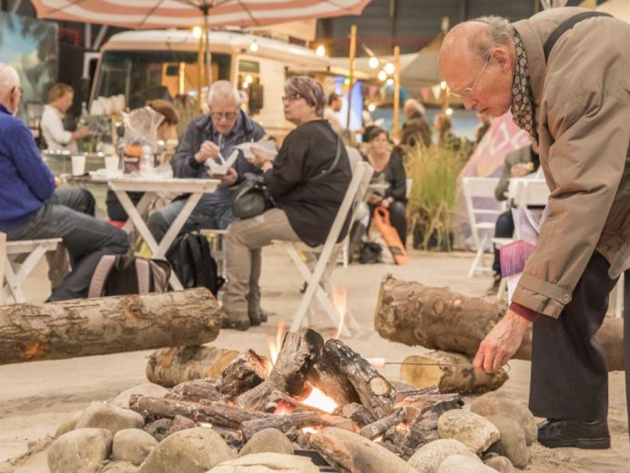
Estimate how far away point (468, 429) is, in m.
3.31
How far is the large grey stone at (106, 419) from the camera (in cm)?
337.5
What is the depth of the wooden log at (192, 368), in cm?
464.1
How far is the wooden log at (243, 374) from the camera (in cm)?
370.1
